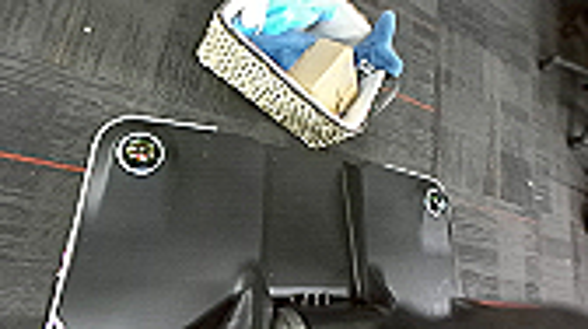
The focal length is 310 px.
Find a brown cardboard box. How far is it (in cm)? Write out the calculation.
Position in the image: (323, 71)
Opposite edges: (312, 96), (349, 50)
Size in the image = √((349 − 312)² + (96 − 50)²) = 59 px
Physical size ≈ 13.2 cm
Distance = focal length × physical size / size in the image = 310 × 13.2 / 59 = 69.4 cm
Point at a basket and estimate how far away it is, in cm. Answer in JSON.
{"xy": [229, 54], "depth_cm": 66.2}
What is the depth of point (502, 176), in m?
1.237
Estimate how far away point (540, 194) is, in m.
1.350
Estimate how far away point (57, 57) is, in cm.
61.2
